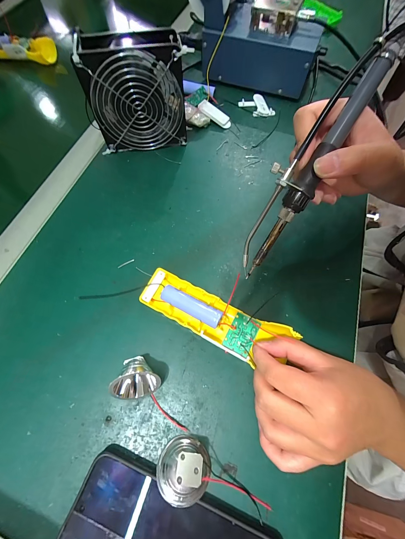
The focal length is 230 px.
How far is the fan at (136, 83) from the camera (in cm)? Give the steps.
Endpoints: (129, 31), (129, 150)
Real size ≈ 15.9 cm
Apparent size = 150 − 31 = 119 px
Distance from the camera = focal length × real size / apparent size = 230 × 15.9 / 119 = 30.7 cm
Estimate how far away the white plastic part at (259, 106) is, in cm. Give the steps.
Endpoints: (242, 98), (272, 116)
Real size ≈ 5.8 cm
Apparent size = √((272 − 242)² + (116 − 98)²) = 35 px
Distance from the camera = focal length × real size / apparent size = 230 × 5.8 / 35 = 38.1 cm
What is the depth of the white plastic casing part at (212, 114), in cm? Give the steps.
Endpoints: (199, 103), (230, 126)
Real size ≈ 6.3 cm
Apparent size = √((230 − 199)² + (126 − 103)²) = 39 px
Distance from the camera = focal length × real size / apparent size = 230 × 6.3 / 39 = 37.2 cm
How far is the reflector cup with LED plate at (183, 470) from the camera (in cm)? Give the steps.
Endpoints: (185, 434), (184, 508)
Real size ≈ 6.1 cm
Apparent size = √((185 − 184)² + (508 − 434)²) = 74 px
Distance from the camera = focal length × real size / apparent size = 230 × 6.1 / 74 = 19.0 cm
